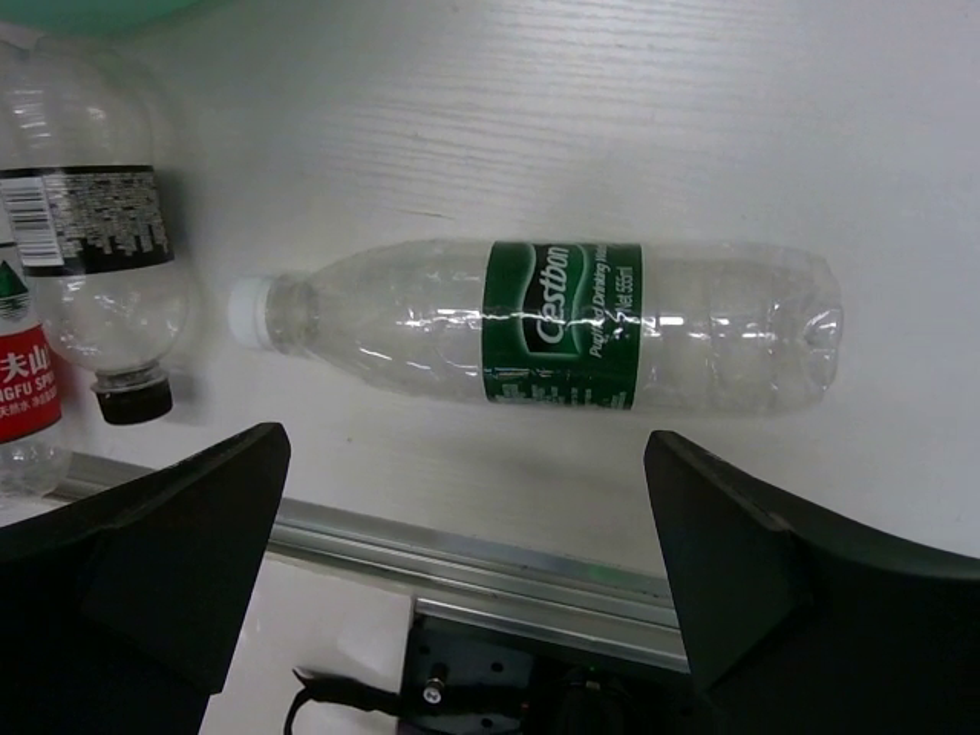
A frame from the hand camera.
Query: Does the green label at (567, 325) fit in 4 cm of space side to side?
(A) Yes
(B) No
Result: (B) No
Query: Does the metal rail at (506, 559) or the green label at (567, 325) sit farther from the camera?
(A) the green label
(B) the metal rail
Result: (B) the metal rail
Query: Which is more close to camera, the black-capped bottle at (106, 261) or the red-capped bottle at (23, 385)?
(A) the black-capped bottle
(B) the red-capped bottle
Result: (A) the black-capped bottle
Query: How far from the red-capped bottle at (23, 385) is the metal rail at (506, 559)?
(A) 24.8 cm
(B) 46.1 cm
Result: (A) 24.8 cm
